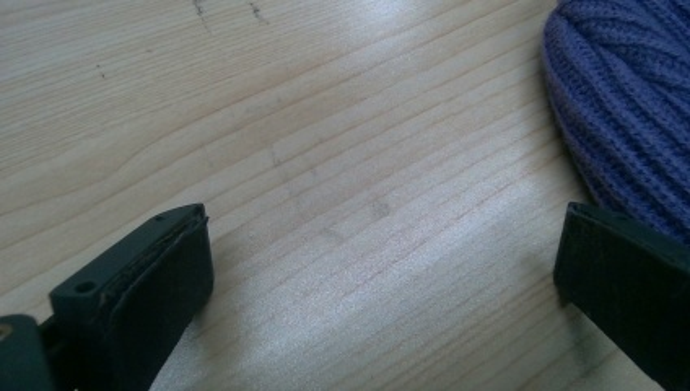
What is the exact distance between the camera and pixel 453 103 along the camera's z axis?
12.7cm

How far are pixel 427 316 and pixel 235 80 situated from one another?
0.11 m

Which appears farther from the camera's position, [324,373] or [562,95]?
[562,95]

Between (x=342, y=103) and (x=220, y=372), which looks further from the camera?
(x=342, y=103)

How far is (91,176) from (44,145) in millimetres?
23

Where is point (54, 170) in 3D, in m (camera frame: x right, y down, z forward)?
(-0.096, -0.008, 0.115)

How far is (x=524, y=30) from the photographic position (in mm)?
144

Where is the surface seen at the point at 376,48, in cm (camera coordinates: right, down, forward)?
(1.2, -5.8, 14.0)

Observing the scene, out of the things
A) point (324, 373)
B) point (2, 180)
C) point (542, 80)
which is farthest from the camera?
point (542, 80)

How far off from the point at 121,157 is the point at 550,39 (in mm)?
161

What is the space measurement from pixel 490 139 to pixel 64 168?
14.4 centimetres

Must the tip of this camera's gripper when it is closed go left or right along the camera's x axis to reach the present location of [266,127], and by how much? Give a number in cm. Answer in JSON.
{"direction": "left", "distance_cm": 3.7}

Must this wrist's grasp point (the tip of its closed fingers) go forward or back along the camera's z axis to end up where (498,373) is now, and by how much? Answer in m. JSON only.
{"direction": "back", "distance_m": 0.023}

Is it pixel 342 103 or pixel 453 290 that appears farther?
pixel 342 103

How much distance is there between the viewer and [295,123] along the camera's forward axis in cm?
12.4

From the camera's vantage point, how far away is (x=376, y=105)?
12.7 centimetres

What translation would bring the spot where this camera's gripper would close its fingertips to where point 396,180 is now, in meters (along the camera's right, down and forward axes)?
(0.007, -0.013, 0.002)

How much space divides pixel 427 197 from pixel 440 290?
0.096 ft

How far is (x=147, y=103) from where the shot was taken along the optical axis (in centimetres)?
12.8

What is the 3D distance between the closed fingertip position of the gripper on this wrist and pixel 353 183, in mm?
13

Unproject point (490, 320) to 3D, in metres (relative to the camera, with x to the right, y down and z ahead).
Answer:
(0.040, 0.034, 0.096)

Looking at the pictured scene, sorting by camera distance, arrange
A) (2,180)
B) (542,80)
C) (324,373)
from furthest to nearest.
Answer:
1. (542,80)
2. (2,180)
3. (324,373)

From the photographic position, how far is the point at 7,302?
0.10 m

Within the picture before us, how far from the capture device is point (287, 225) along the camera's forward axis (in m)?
0.11

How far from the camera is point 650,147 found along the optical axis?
0.349 feet

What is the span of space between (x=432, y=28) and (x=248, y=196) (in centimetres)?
10.1

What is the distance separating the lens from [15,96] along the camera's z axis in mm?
131
